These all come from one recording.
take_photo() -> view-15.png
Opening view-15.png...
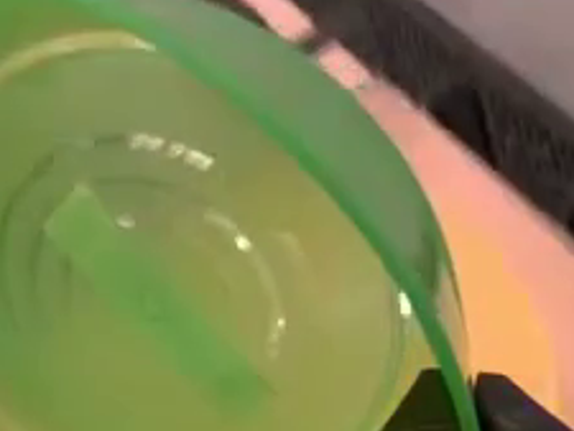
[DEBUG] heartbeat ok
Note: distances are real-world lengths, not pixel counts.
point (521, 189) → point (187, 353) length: 24.0 in.
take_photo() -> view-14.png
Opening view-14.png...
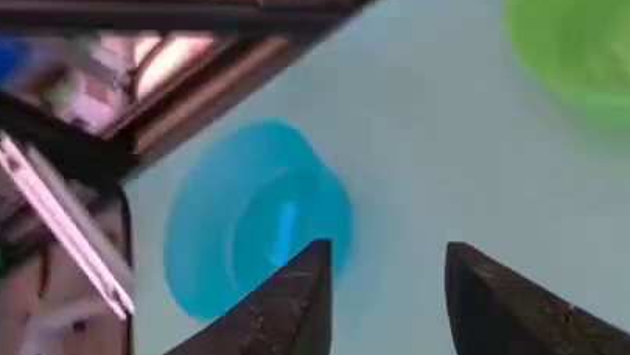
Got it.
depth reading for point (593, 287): 8.4 in.
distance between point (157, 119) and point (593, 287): 14.4 in.
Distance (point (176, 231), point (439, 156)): 7.3 in.
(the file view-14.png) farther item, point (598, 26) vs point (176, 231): Point (176, 231).
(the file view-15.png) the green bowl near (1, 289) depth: 6.1 in.
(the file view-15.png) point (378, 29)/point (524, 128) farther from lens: Point (378, 29).
